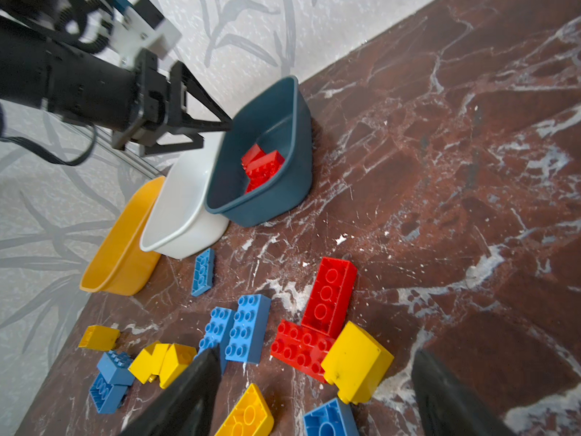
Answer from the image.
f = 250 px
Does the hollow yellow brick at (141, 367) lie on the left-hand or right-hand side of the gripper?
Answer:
Left
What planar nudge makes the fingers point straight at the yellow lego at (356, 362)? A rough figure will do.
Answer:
Right 0.03 meters, then down 0.08 meters
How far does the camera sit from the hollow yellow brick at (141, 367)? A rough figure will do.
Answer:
0.32 meters
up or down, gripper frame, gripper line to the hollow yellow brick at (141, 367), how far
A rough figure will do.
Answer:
Down 0.22 meters
